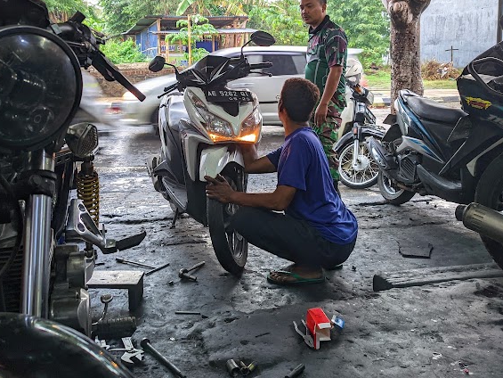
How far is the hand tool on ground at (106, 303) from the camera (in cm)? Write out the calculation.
Endpoints: (104, 294), (103, 320)
Physical size ≈ 14.1 cm
Size in the image = √((104 − 103)² + (320 − 294)²) = 26 px
Focal length ≈ 500 px
Depth = focal length × physical size / size in the image = 500 × 14.1 / 26 = 271.2 cm
